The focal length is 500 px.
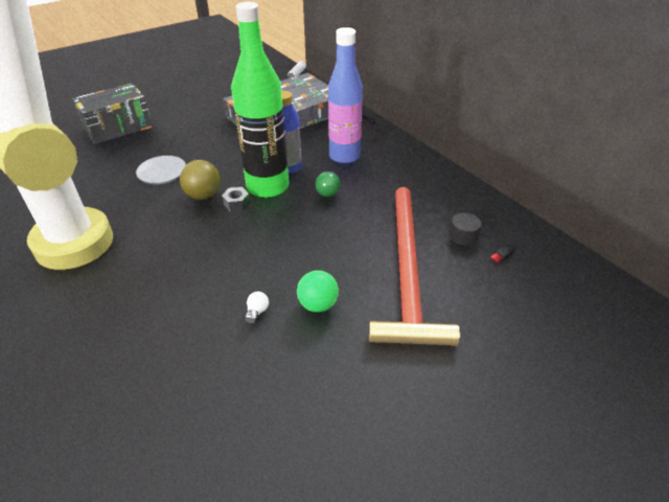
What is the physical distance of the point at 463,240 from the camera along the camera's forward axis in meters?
0.775

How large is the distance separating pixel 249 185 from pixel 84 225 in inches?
10.55

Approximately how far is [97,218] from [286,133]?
0.336 meters

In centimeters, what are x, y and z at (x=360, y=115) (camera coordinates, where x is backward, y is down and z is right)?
(-90.4, -24.3, 4.6)

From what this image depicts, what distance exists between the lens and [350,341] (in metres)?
0.648

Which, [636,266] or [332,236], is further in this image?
[636,266]

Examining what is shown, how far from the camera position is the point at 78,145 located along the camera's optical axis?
3.289 feet

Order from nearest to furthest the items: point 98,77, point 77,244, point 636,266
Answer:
point 77,244 → point 636,266 → point 98,77

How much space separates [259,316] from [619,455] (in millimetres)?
448

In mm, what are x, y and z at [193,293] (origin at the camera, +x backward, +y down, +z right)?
(-710, 60, -199)

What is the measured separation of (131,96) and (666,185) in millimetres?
1053

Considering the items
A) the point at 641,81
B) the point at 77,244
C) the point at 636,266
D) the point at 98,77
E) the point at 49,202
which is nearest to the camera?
the point at 49,202

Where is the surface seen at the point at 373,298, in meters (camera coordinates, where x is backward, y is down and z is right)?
(-0.701, 0.066, 0.055)

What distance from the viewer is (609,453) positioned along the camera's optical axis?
0.538 metres

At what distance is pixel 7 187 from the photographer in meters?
0.900

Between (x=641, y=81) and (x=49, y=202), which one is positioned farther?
(x=641, y=81)

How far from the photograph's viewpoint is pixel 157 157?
96.3cm

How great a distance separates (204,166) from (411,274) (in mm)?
388

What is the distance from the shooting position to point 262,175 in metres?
0.844

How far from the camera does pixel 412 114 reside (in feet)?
4.859

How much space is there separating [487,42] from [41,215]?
988mm

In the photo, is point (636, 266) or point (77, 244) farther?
point (636, 266)

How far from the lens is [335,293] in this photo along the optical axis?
66.0cm
